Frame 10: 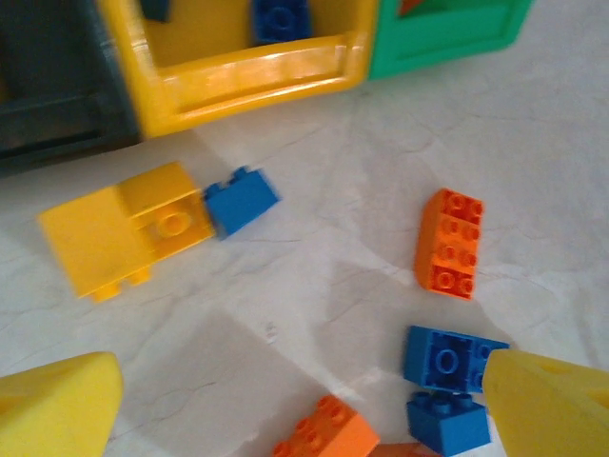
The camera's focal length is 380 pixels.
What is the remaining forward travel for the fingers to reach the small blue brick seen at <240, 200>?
0.096 m
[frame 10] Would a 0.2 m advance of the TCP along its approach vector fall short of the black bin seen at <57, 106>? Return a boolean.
false
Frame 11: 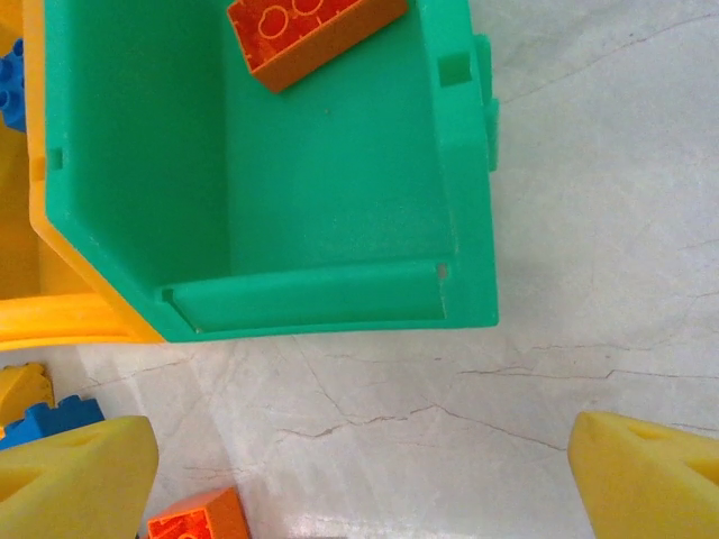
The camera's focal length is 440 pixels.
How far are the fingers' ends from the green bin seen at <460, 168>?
0.061 m
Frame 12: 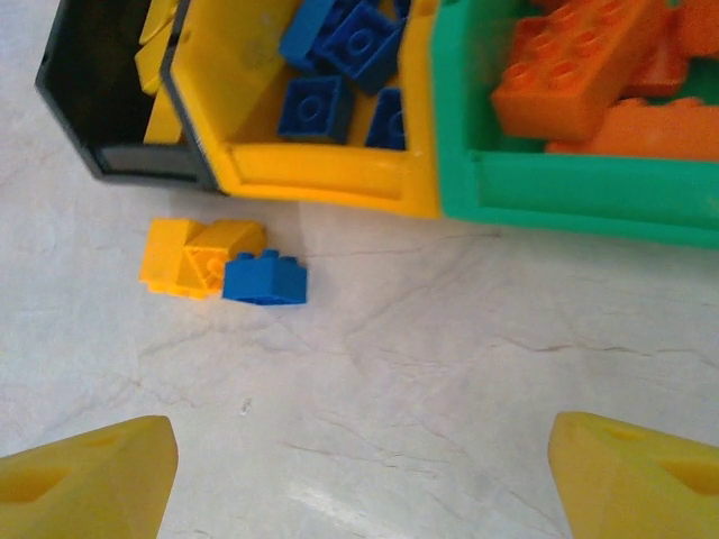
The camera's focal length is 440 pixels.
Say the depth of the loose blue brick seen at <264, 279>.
0.212 m
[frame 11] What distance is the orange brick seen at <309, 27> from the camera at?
0.169 m
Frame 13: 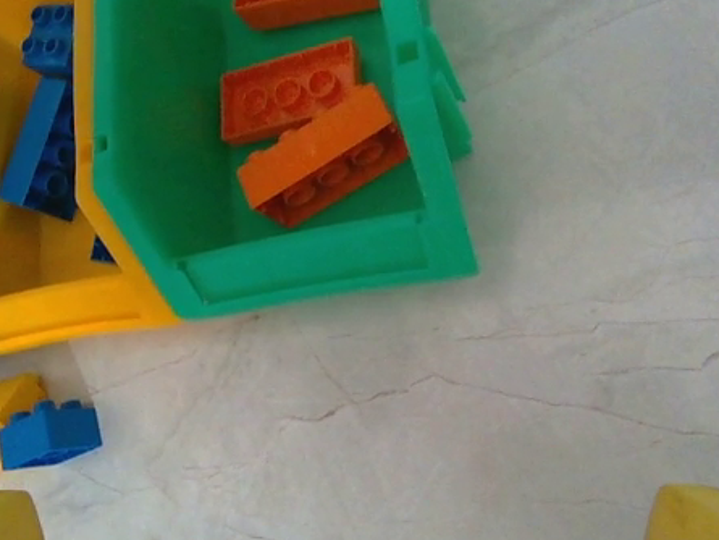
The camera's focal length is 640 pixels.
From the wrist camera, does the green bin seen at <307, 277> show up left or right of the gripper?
left
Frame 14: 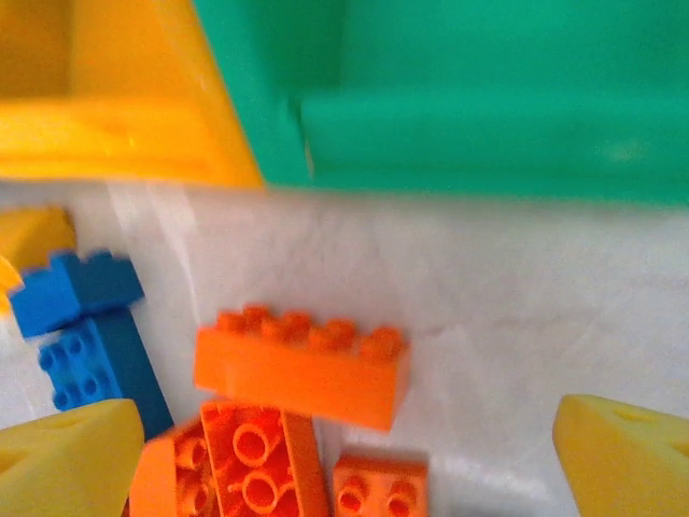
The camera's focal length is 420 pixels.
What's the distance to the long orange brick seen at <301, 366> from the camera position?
0.122 m
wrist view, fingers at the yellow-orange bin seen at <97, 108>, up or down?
up
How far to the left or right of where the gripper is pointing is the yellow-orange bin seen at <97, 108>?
0.072 m to the left
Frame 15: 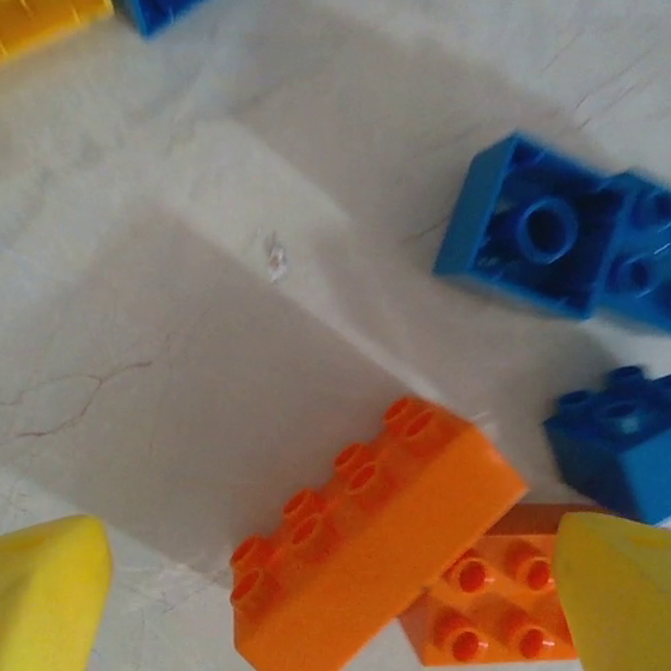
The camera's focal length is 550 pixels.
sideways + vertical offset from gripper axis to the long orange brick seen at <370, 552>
0.008 m to the right, then 0.013 m down
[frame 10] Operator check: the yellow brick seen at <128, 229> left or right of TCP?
left
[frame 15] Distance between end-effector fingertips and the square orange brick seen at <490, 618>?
0.058 m
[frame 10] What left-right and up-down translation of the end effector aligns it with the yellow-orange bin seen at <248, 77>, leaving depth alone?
0.024 m to the left, then 0.060 m up
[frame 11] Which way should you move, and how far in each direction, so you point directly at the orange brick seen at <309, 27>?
0.019 m to the left, then 0.082 m up
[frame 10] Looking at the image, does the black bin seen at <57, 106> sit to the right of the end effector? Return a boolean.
false
